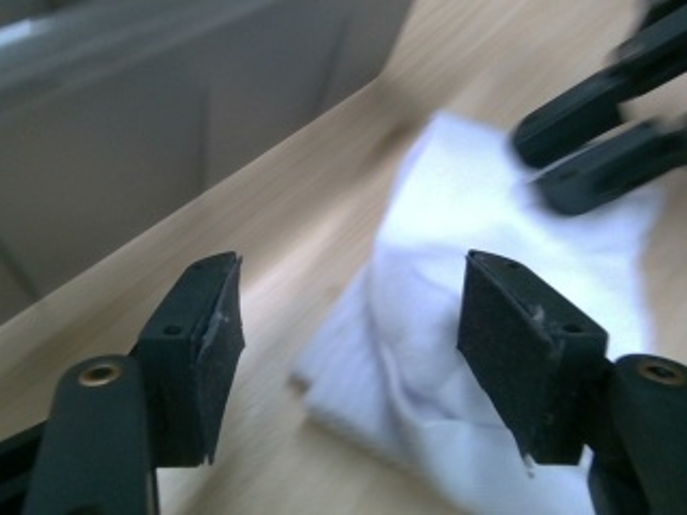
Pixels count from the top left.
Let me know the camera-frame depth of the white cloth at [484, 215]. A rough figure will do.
About 17 centimeters

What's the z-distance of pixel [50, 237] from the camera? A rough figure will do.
About 11 centimeters

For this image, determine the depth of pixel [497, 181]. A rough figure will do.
About 18 centimeters

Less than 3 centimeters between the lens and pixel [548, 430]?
No

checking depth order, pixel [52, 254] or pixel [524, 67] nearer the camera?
Pixel [52, 254]

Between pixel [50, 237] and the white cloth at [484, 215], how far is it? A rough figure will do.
About 14 centimeters

